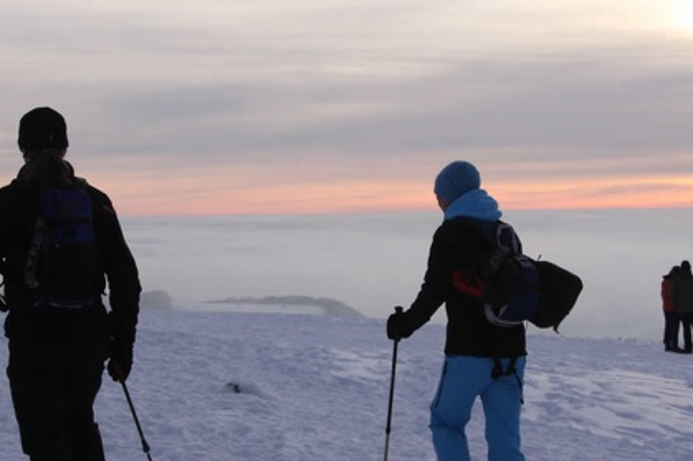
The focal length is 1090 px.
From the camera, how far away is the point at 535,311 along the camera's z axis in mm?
6110

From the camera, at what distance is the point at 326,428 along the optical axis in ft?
36.2

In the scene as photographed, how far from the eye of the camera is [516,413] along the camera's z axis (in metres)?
6.30

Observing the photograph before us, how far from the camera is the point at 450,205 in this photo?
21.0 ft

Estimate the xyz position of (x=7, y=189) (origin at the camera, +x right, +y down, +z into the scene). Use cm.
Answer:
(-171, -20, 557)

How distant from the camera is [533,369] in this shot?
1592 centimetres

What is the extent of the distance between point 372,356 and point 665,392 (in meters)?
4.28

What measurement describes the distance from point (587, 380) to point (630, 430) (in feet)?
11.3

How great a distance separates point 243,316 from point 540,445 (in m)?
14.3

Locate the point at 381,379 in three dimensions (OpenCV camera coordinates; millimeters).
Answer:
(457, 1952, 14227)

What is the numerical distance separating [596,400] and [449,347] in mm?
7712

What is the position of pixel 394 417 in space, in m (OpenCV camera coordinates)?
(0.52, 2.03, 11.76)

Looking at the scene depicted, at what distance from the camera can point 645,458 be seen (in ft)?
33.9

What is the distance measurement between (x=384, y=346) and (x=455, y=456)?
11485 millimetres

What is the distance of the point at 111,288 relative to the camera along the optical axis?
5785 millimetres

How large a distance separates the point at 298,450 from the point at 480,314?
13.7ft

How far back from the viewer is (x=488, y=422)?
634 cm

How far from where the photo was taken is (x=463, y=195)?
6.43 meters
